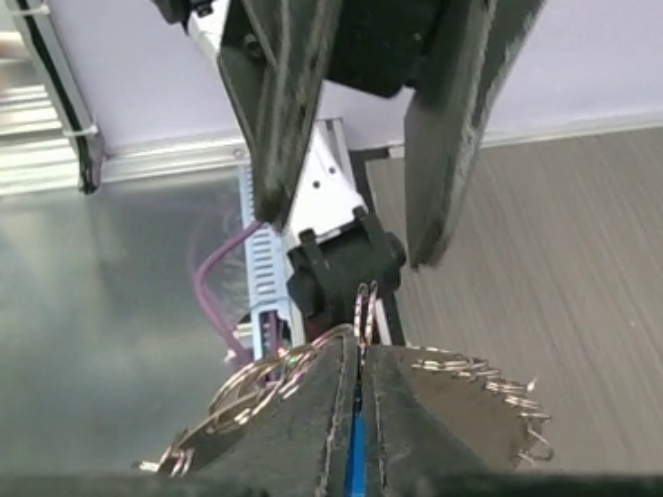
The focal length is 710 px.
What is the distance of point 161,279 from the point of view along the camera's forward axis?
723 millimetres

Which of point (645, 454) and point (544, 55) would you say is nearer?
point (645, 454)

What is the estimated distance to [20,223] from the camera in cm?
78.7

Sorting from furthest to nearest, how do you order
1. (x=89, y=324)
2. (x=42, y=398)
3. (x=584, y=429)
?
(x=89, y=324), (x=42, y=398), (x=584, y=429)

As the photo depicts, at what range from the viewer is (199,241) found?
0.754 meters

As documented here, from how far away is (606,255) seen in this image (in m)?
0.710

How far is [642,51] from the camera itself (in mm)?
849

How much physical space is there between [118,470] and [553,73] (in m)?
0.660

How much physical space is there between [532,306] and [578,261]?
0.258 ft

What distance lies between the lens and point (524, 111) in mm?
902

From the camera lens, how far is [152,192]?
80.6 centimetres

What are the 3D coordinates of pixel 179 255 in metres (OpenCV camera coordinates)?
(-0.156, 0.008, 0.742)

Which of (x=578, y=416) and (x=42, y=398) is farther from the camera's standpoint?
(x=42, y=398)

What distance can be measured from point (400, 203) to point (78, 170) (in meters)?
0.372

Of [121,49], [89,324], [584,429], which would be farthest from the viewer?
[121,49]

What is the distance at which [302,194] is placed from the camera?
0.554 metres

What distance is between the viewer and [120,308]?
2.302 ft

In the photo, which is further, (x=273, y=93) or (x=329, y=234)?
(x=329, y=234)

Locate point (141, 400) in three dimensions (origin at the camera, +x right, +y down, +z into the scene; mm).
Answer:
(-168, 135, 633)

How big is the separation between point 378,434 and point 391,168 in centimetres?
73.7

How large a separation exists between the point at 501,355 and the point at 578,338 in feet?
0.252

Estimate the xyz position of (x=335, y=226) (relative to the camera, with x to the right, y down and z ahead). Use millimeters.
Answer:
(3, -16, 552)

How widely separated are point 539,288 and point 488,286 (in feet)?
0.163
